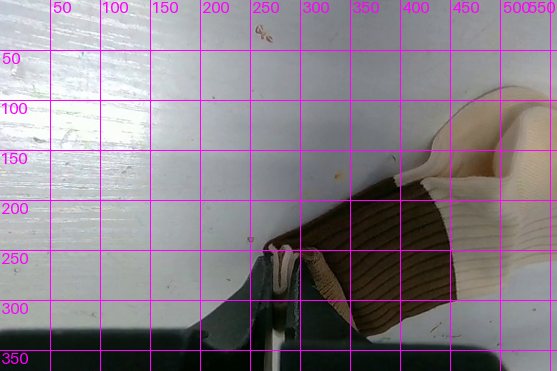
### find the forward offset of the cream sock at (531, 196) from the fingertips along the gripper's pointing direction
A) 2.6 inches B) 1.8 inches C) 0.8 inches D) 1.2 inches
C)

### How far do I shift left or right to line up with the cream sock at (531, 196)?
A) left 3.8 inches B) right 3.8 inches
B)

